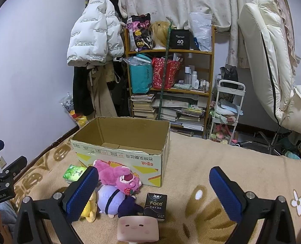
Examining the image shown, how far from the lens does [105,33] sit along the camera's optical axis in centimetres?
74.1

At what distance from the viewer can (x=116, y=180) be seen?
26.6cm

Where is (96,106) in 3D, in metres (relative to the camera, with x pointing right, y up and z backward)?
(-0.500, 0.152, -1.152)

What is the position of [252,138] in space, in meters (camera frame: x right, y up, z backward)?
(1.021, -0.149, -1.023)

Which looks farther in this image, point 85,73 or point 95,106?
point 95,106

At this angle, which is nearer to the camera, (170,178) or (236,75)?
(170,178)

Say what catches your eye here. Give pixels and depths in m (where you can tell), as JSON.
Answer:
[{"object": "pink plush bear", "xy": [120, 176], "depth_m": 0.268}, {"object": "black tissue pack", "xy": [155, 204], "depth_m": 0.246}, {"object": "cream recliner", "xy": [276, 73]}, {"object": "small white cart", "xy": [227, 109], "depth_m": 0.819}, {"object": "pink square plush", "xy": [138, 227], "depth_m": 0.176}, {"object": "shelf", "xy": [183, 91], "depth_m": 0.990}]

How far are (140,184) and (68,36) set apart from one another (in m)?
1.459

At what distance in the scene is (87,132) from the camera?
37.0 cm

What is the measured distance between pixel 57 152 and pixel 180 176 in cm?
48.5

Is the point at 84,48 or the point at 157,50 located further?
the point at 157,50

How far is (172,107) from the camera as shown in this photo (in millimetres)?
1103

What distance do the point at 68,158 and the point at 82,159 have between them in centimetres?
13.4

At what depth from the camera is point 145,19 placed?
0.799m

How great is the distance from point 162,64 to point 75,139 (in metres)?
0.841

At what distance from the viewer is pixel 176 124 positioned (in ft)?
3.754

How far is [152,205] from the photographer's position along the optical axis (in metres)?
0.244

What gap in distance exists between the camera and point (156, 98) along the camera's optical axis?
1135 millimetres
